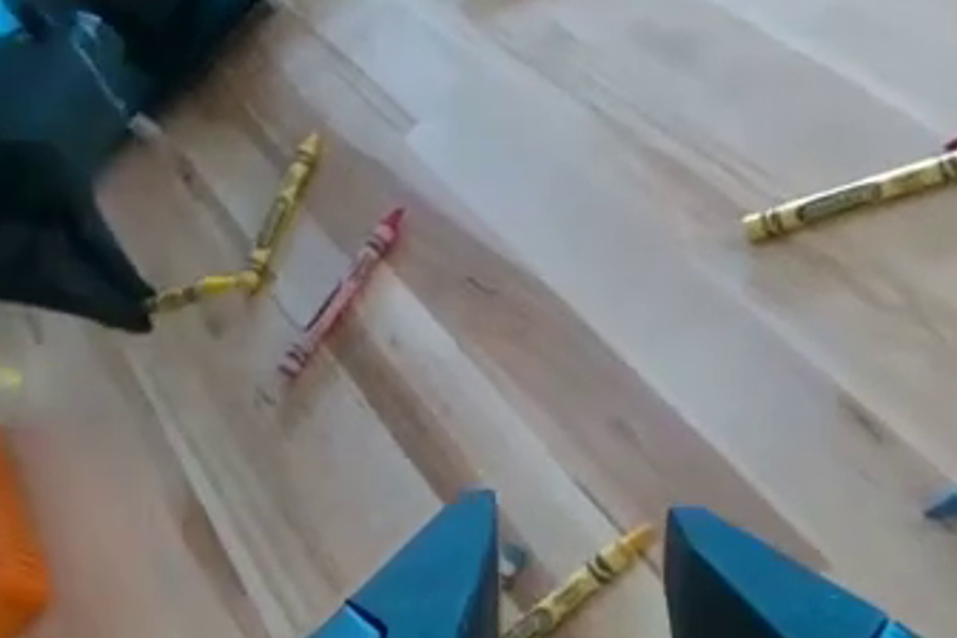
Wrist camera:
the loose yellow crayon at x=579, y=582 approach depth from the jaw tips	17.6 centimetres
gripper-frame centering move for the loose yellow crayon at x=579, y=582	right 1.0 centimetres, down 12.0 centimetres
